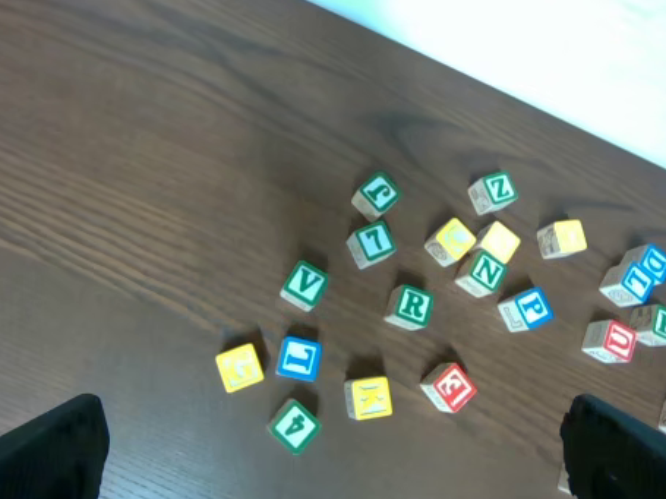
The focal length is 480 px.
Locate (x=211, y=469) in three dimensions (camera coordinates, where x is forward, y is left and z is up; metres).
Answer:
(0.372, 0.096, -0.174)

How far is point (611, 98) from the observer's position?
0.482 metres

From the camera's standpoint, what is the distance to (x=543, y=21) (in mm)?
432

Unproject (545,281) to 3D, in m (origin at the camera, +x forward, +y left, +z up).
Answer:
(0.472, -0.211, -0.032)

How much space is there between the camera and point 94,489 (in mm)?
91

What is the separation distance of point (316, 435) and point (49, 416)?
34.0 cm

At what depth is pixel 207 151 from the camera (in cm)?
44.0

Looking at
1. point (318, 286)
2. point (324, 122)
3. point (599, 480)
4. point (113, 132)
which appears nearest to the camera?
point (599, 480)

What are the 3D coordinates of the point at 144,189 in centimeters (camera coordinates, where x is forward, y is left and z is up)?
(42.0, 16.7, 5.3)

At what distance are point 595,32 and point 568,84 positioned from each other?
66 mm

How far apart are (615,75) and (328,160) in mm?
288

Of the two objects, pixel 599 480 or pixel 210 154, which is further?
pixel 210 154

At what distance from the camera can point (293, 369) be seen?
0.374 m

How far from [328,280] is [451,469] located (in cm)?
19.5

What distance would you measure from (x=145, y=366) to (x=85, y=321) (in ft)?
0.201

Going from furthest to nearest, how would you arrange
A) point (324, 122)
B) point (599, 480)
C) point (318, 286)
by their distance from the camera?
point (324, 122) → point (318, 286) → point (599, 480)

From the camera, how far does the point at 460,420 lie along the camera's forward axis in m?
0.420

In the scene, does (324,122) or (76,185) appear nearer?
(76,185)

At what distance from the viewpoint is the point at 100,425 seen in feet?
0.310

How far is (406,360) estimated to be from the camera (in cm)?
42.4

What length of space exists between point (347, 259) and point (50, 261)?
0.252 meters

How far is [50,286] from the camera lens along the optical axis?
0.385 metres

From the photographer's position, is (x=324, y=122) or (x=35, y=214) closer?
(x=35, y=214)
